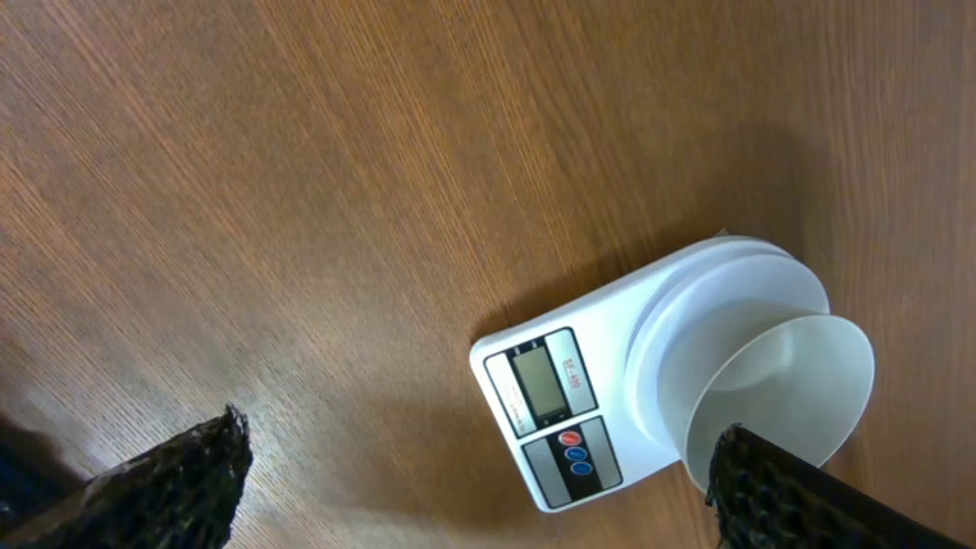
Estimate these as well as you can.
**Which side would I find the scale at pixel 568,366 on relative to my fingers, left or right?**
Right.

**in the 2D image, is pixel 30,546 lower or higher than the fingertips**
Pixel 30,546 is lower in the 2D image.

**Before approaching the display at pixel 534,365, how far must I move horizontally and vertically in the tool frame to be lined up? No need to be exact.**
1 inch to the right; 4 inches down.

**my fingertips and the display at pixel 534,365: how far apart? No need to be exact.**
About 8 inches.

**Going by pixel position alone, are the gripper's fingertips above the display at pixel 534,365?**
No.

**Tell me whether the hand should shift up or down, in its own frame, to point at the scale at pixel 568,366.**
It's down.

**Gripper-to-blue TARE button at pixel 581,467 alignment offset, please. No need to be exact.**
2 inches to the right; 8 inches down.

